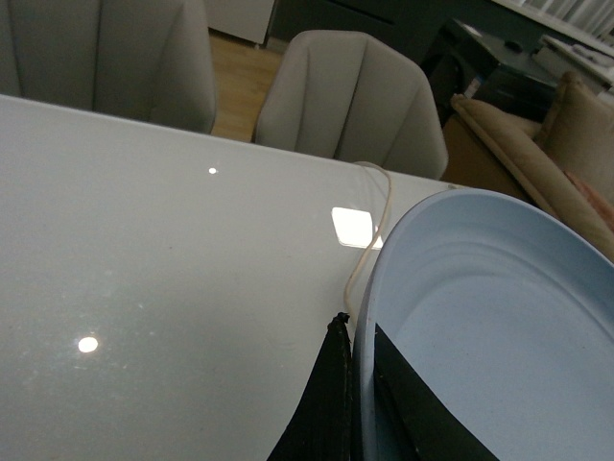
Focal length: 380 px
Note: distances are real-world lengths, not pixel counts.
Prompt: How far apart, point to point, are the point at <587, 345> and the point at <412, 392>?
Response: Approx. 15.1cm

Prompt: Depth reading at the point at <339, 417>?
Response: Approx. 6.6cm

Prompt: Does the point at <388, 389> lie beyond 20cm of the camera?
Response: No

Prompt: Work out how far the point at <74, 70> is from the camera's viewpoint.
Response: Approx. 72.5cm

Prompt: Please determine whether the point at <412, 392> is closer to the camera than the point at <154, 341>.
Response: Yes

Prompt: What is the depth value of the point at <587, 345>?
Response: Approx. 17.4cm

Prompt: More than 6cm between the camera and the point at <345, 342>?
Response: Yes

